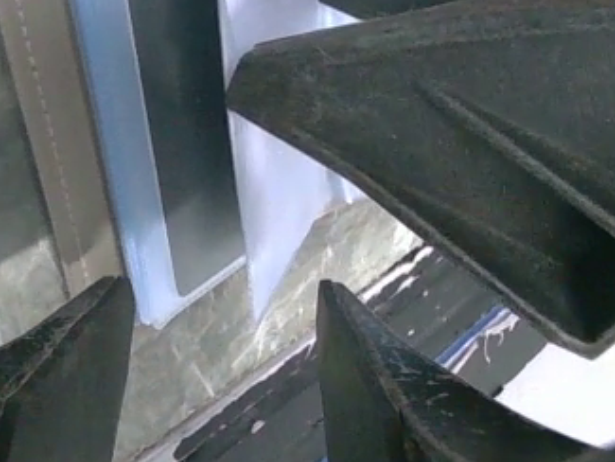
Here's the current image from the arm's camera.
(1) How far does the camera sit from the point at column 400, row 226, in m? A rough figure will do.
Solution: Its depth is about 0.26 m.
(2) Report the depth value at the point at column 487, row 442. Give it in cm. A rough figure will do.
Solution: 8 cm, roughly.
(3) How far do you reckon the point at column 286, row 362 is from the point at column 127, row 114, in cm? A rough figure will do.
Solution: My estimate is 12 cm.
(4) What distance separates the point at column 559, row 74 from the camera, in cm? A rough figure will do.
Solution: 12 cm.
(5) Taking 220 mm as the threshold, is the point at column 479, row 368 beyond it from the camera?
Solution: yes
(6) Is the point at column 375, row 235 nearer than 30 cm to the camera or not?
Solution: yes
